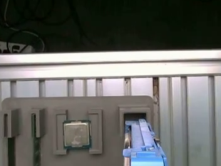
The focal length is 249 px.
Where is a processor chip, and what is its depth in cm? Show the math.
Location: (75, 134)
Opposite edges: (76, 120), (77, 149)
Size in pixels = √((77 − 76)² + (149 − 120)²) = 29 px
Actual size ≈ 3.8 cm
Distance from the camera = focal length × actual size ÷ size in pixels = 249 × 3.8 ÷ 29 = 32.6 cm
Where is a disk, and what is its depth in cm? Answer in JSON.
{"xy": [141, 135], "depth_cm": 19.1}
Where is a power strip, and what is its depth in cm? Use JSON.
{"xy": [3, 45], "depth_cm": 114.7}
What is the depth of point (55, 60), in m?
0.346
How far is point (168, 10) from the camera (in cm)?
119.0
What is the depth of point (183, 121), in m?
0.353
